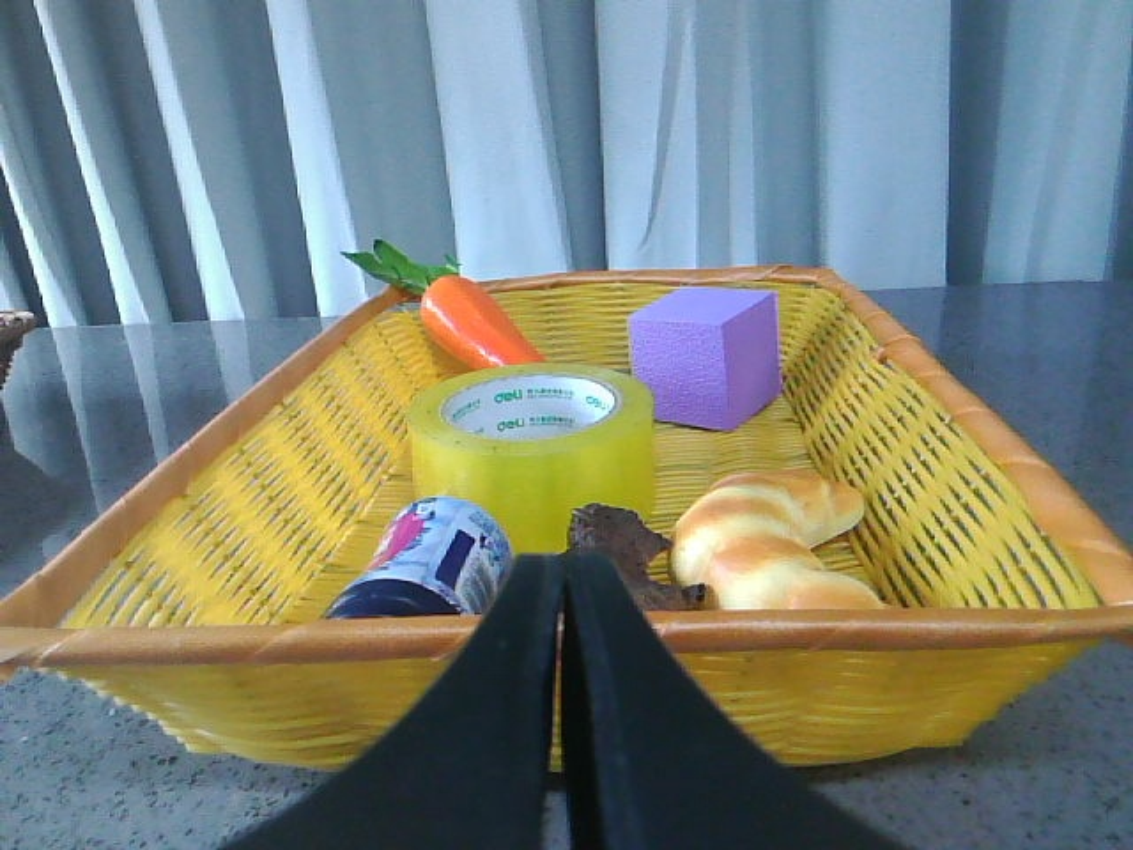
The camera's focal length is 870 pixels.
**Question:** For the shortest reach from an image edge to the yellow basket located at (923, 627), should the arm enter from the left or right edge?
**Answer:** Right.

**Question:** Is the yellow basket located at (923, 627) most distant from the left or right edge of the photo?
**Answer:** Left.

